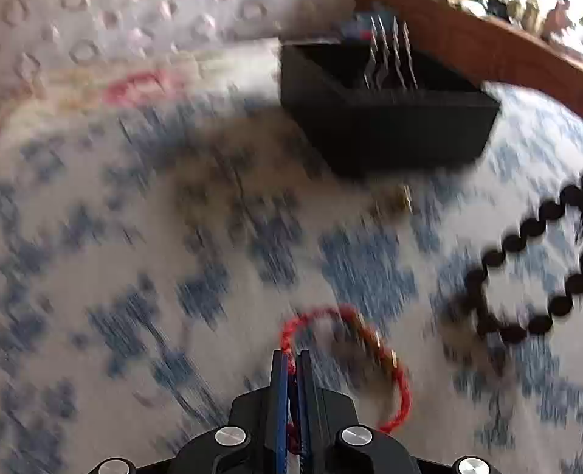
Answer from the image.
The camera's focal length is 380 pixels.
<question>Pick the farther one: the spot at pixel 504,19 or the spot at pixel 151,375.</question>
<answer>The spot at pixel 504,19.</answer>
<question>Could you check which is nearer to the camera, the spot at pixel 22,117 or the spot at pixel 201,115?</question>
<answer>The spot at pixel 201,115.</answer>
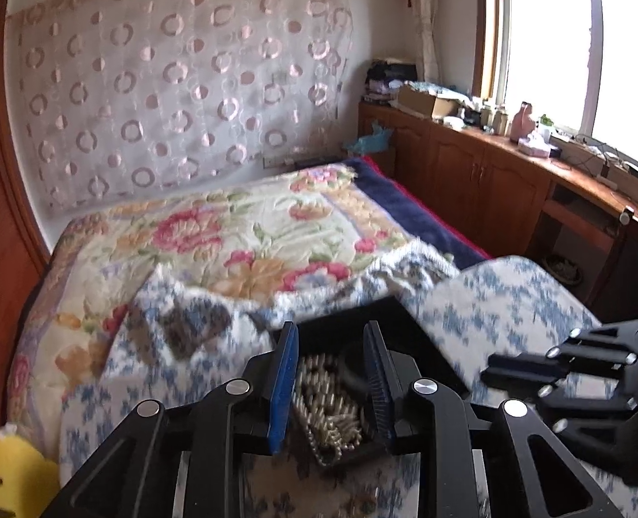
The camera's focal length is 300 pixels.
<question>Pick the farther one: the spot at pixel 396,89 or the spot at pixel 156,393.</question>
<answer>The spot at pixel 396,89.</answer>
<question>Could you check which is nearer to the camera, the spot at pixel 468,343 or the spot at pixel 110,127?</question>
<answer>The spot at pixel 468,343.</answer>
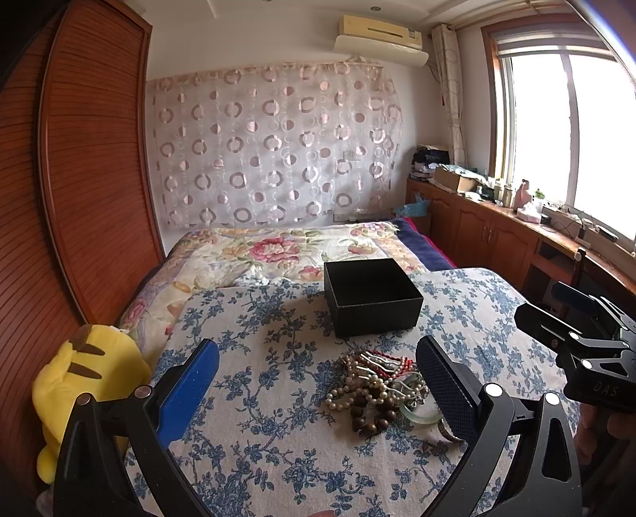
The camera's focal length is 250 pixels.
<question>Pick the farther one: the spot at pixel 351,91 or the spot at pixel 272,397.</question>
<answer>The spot at pixel 351,91.</answer>
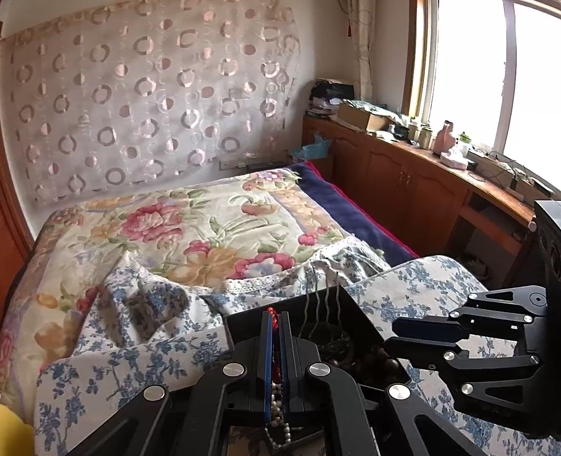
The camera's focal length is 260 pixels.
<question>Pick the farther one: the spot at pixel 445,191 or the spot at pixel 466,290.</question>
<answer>The spot at pixel 445,191.</answer>
